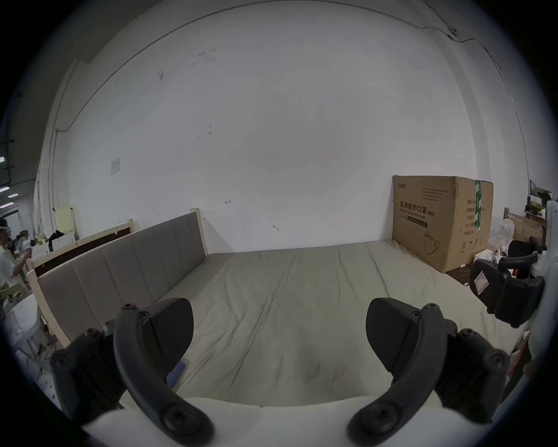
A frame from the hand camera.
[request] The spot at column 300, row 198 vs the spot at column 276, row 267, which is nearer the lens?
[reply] The spot at column 276, row 267.
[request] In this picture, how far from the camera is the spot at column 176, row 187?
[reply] 1.159 metres.
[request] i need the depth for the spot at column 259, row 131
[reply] 1.030 metres.
